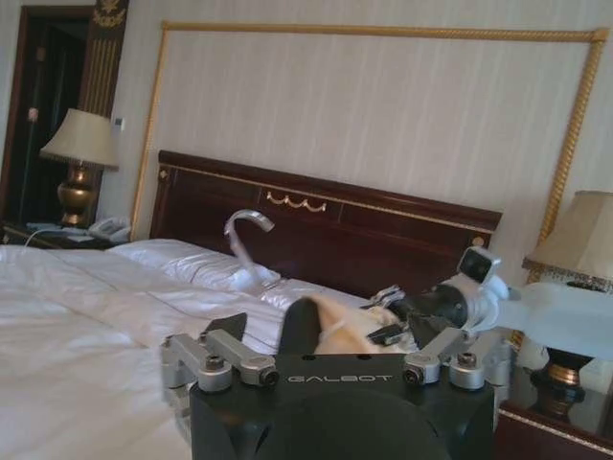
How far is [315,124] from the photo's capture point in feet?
6.631

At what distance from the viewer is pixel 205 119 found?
7.528ft

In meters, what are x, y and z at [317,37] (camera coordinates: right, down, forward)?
(0.050, -1.056, 2.014)

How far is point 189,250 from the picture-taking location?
6.719ft

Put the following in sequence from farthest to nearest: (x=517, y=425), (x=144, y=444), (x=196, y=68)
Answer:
(x=196, y=68)
(x=517, y=425)
(x=144, y=444)

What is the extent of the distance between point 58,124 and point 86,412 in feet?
11.029

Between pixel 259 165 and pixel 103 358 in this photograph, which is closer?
pixel 103 358

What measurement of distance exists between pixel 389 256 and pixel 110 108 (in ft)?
7.090

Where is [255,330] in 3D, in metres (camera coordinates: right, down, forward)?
(-0.157, 0.283, 1.122)

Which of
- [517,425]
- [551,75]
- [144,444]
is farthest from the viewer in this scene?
[551,75]

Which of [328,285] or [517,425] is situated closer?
[517,425]

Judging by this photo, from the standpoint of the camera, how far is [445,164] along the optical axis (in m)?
1.768

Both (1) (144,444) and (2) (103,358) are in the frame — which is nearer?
(1) (144,444)

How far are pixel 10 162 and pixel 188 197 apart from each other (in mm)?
1932

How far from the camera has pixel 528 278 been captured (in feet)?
5.270

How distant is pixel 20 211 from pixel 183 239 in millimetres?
1925

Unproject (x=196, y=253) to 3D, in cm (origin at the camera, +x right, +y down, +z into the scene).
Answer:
(-59.9, 10.1, 203.1)

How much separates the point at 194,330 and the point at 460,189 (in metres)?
1.318

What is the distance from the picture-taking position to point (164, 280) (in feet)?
4.928

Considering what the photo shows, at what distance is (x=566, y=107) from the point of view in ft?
5.169

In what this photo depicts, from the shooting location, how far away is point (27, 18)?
296.3cm

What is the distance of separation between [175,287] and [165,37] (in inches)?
72.60

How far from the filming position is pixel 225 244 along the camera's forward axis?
2186mm
